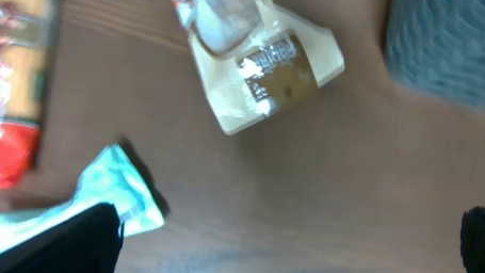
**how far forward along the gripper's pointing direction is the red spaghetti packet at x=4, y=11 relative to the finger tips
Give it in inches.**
10.4 in

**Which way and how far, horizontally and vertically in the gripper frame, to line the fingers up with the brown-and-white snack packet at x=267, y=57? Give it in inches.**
left by 1.0 in / down by 1.7 in

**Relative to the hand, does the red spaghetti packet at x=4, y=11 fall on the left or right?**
left

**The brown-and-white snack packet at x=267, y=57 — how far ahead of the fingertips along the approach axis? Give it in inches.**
10.5 in

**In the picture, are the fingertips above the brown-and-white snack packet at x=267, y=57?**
no

